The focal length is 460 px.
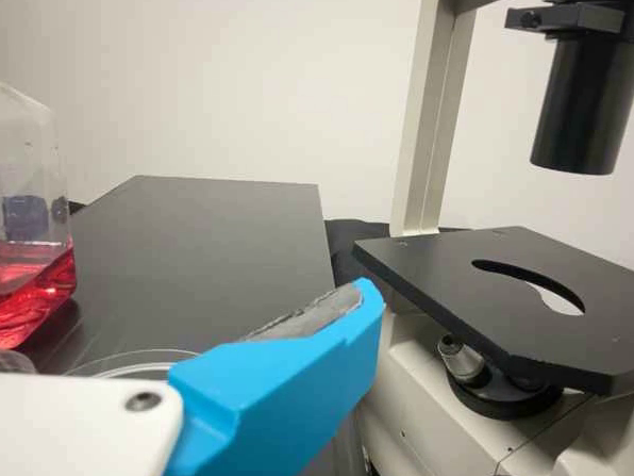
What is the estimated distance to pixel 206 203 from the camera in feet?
1.871

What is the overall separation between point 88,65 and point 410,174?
88.1cm

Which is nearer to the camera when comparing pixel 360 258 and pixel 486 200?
pixel 360 258

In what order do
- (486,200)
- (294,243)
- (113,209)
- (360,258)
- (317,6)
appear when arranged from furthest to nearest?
(486,200) → (317,6) → (113,209) → (294,243) → (360,258)

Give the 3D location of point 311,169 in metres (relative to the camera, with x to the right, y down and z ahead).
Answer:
(-0.014, -0.158, 1.067)

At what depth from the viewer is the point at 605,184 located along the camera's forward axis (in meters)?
1.061

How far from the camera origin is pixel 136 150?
107.1 centimetres

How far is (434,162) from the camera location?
0.441 metres

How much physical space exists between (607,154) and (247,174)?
87.5 cm

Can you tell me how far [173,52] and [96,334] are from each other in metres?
0.860

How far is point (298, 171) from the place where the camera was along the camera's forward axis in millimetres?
1069

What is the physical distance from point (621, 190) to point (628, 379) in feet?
3.318

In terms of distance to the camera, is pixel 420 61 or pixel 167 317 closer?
pixel 167 317

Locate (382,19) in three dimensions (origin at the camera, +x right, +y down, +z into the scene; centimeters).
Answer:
(13.5, -45.0, 95.5)

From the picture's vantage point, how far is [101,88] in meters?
1.029

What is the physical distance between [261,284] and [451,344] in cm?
14.8

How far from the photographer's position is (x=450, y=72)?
412mm

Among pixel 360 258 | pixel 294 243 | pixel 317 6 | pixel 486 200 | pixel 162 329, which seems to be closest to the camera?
pixel 162 329

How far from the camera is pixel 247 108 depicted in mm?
1024

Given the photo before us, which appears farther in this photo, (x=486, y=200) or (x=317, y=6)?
(x=486, y=200)

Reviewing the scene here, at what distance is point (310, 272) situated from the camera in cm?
39.1

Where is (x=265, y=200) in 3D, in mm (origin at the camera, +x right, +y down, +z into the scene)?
(-68, -49, 604)

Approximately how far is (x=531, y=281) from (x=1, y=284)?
35.2 centimetres
